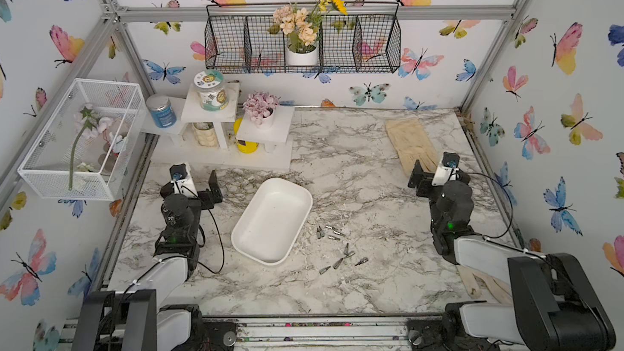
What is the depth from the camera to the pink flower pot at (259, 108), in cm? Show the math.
True span ≈ 8.8 cm
Edges: (254, 123), (264, 93)
Span in pixels = √((264 - 254)² + (123 - 93)²) = 32 px
Focal length ≈ 320 px
Depth = focal length · true span / span in pixels = 320 · 8.8 / 32 = 88.0 cm
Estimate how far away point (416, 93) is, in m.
1.200
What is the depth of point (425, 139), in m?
1.143
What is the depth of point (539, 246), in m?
0.906
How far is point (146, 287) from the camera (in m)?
0.482
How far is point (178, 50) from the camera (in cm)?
106.5
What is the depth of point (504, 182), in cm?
104.6
